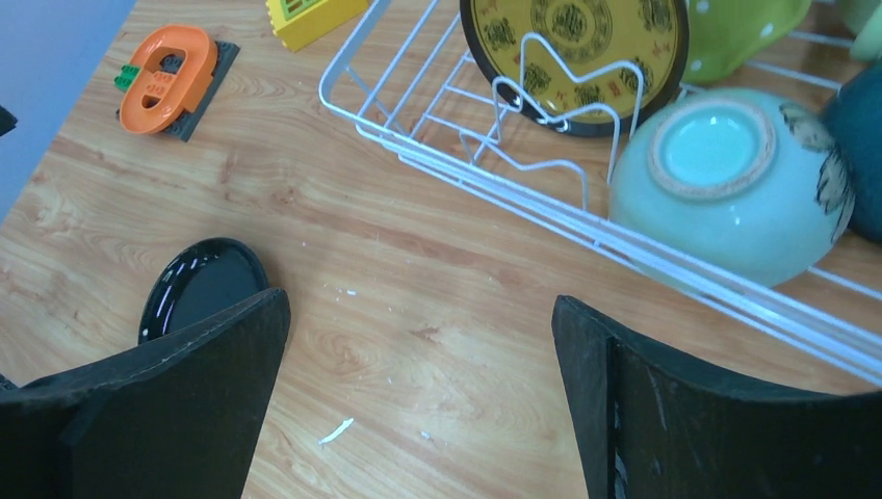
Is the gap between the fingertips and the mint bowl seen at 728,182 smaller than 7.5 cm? no
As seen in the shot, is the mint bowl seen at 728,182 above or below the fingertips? above
